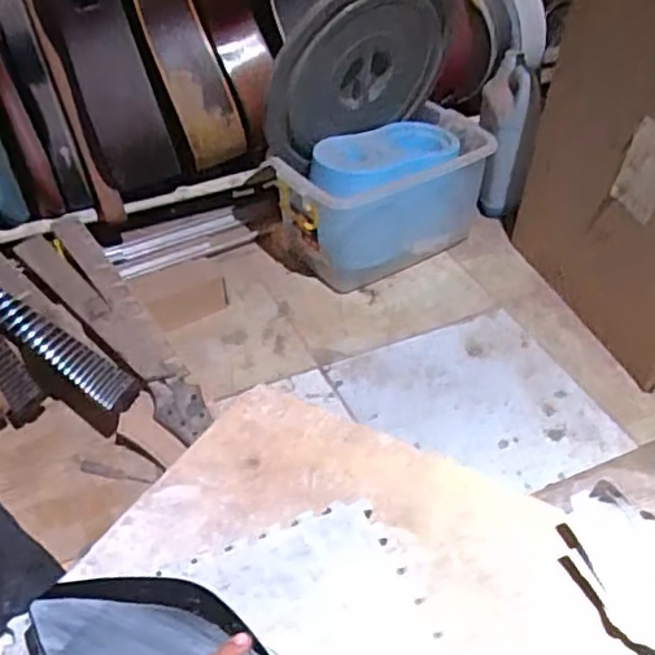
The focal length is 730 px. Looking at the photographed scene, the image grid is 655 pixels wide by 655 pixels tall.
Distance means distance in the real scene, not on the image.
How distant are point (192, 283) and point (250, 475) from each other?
847mm

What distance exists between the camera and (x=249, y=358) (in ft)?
4.439

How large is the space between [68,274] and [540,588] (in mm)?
1087

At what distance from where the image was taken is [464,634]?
21.68 inches

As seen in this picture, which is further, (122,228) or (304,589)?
(122,228)

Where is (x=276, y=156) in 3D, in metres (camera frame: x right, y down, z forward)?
(-0.103, -0.343, 1.510)

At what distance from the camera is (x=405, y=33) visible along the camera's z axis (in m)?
1.335

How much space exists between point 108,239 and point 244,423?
1.007m

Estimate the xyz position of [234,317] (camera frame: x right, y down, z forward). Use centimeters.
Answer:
(-18.4, -1.7, 144.2)

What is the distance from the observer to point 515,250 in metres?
1.552

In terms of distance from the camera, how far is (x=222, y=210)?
65.83 inches

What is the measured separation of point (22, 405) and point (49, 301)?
0.775ft

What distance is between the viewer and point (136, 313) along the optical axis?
1.303 metres

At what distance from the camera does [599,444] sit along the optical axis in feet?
3.952

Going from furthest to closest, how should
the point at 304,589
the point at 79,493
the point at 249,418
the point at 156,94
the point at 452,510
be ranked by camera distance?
the point at 156,94 > the point at 79,493 > the point at 249,418 > the point at 452,510 > the point at 304,589

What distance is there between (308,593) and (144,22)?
1.136m

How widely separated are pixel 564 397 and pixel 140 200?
3.158ft

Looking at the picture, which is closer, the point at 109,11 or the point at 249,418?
the point at 249,418

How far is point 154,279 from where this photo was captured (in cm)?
142.8

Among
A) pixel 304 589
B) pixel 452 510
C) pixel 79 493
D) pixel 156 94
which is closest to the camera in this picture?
pixel 304 589

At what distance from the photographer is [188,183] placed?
161.0 centimetres

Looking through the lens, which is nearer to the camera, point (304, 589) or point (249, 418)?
point (304, 589)

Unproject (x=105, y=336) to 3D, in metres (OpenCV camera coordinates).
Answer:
(-0.379, 0.018, 1.250)
